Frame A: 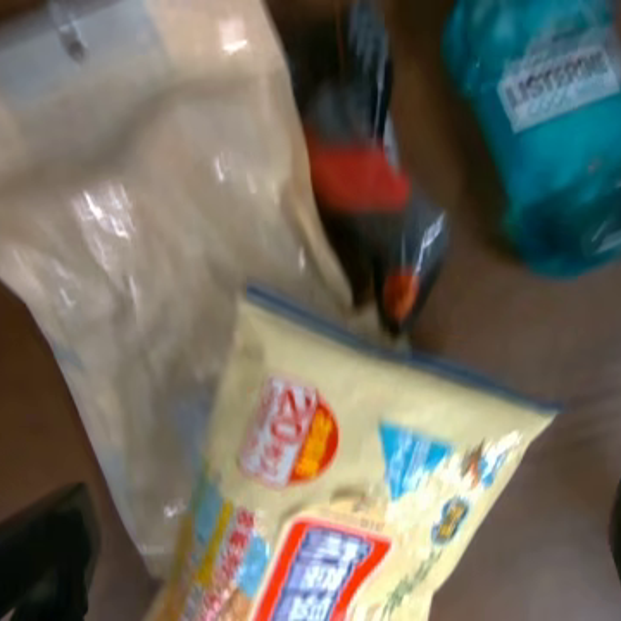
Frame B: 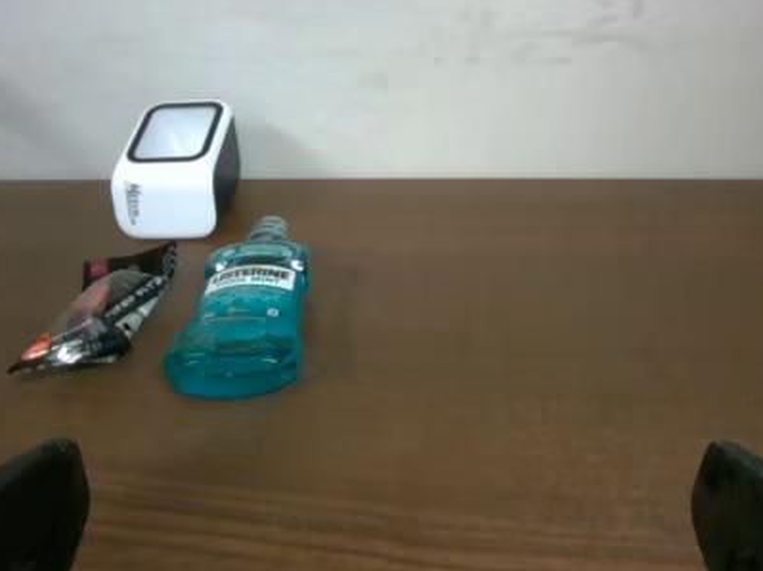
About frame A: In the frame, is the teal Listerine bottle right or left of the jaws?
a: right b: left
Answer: a: right
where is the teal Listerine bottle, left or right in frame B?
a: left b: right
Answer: a: left
